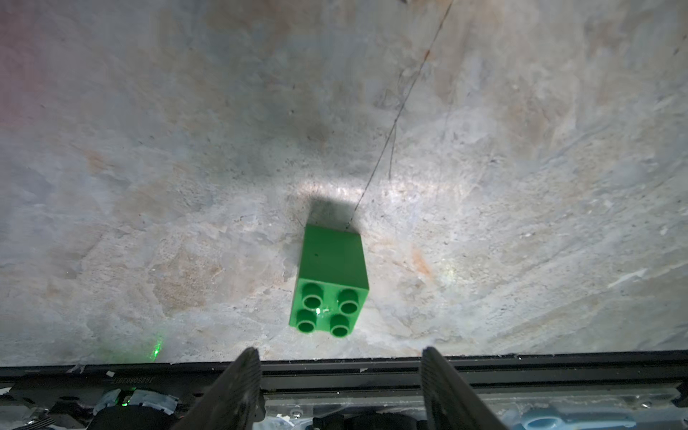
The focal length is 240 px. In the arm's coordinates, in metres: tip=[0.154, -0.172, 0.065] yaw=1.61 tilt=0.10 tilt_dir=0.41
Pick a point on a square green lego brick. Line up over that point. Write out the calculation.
Square green lego brick: pixel (330, 291)
Going straight down, the gripper lands at: (338, 312)
Gap right in the picture: about -0.003 m
Gap up in the picture: about 0.010 m
Picture right, in the arm's axes = (cos(yaw), sin(yaw)) = (cos(1.61), sin(1.61)) = (-0.039, 0.999)
Picture up, in the arm's axes = (-sin(yaw), cos(yaw)) = (-0.999, -0.039)
Move = gap right * picture right + gap up * picture up = -0.003 * (-0.039, 0.999) + 0.010 * (-0.999, -0.039) = (-0.010, -0.003) m
Goal = tip + move = (0.154, -0.172) + (-0.010, -0.003) = (0.144, -0.175) m
Distance to move = sqrt((-0.010)^2 + (-0.003)^2) = 0.010 m
Lined up to begin with (within 0.02 m)? 0.010 < 0.02, so yes
